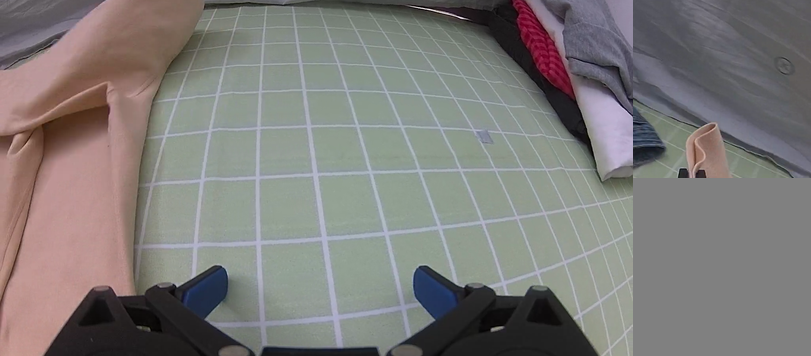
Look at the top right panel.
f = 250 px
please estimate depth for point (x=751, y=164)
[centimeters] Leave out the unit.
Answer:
40.8
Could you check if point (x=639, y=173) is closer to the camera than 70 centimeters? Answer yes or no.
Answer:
Yes.
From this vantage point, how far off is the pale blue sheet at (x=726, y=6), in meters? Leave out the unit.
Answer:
0.365
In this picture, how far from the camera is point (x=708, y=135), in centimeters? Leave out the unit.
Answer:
17.0
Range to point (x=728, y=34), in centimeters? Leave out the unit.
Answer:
38.5
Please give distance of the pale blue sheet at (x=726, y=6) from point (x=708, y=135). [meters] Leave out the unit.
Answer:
0.251
